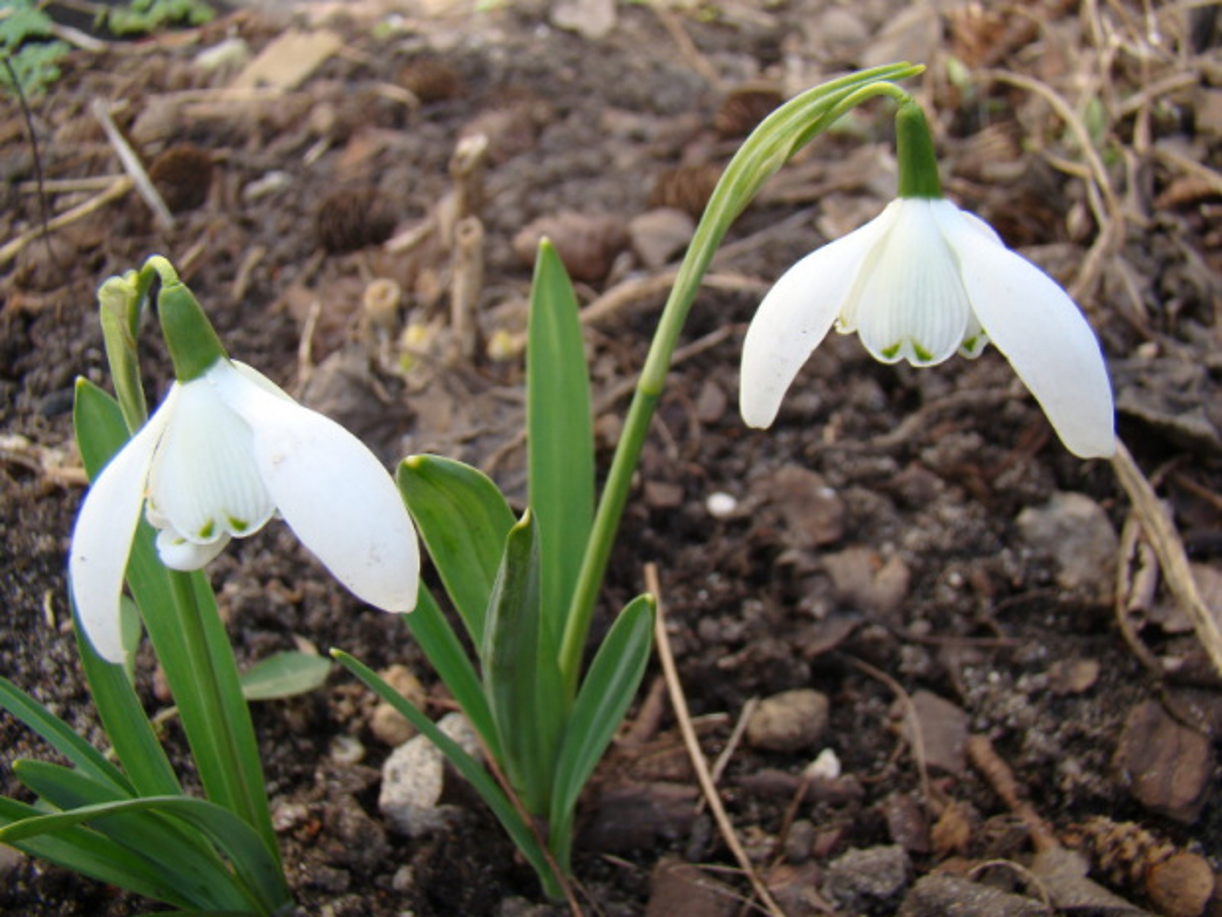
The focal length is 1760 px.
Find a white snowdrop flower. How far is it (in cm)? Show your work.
Location: (933, 308)
Edge pixels: (787, 273), (1098, 348)
Size in pixels = √((1098 - 787)² + (348 - 273)²) = 320 px
True size ≈ 2.8 cm
Distance = focal length × true size / size in pixels = 1760 × 2.8 / 320 = 15.4 cm
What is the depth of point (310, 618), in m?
0.21
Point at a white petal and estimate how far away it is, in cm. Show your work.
Location: (111, 535)
Edge pixels: (89, 641), (176, 385)
Size in pixels = √((176 - 89)² + (641 - 385)²) = 270 px
True size ≈ 2.2 cm
Distance = focal length × true size / size in pixels = 1760 × 2.2 / 270 = 14.3 cm
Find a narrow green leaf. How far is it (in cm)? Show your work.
Location: (184, 641)
Edge pixels: (81, 381), (274, 854)
Size in pixels = √((274 - 81)² + (854 - 381)²) = 511 px
True size ≈ 4.9 cm
Distance = focal length × true size / size in pixels = 1760 × 4.9 / 511 = 16.9 cm
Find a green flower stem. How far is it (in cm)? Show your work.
Location: (678, 306)
Edge pixels: (566, 685), (814, 87)
Size in pixels = √((814 - 566)² + (685 - 87)²) = 647 px
True size ≈ 6.0 cm
Distance = focal length × true size / size in pixels = 1760 × 6.0 / 647 = 16.3 cm
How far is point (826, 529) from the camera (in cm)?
22.7
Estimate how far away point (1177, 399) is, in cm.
23.2
